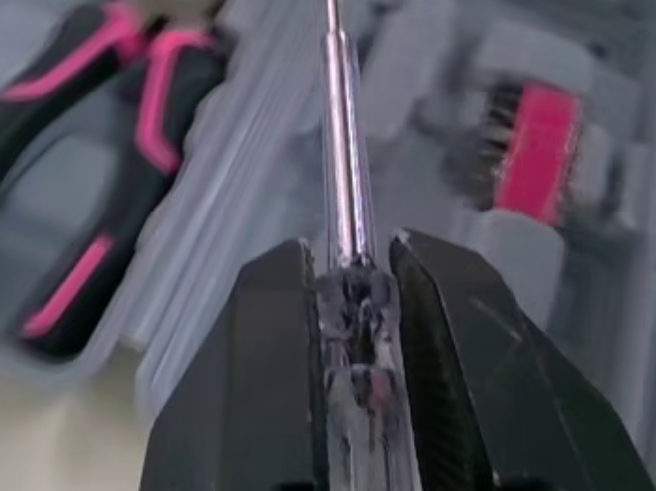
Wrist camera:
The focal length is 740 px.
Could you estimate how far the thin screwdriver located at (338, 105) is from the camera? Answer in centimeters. 11.2 centimeters
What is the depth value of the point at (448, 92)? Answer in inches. 8.5 inches
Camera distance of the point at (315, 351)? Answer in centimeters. 7.3 centimeters
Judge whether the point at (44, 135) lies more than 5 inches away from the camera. Yes
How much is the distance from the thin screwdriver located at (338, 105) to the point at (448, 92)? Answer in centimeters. 11.3 centimeters
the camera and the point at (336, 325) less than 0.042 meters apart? No
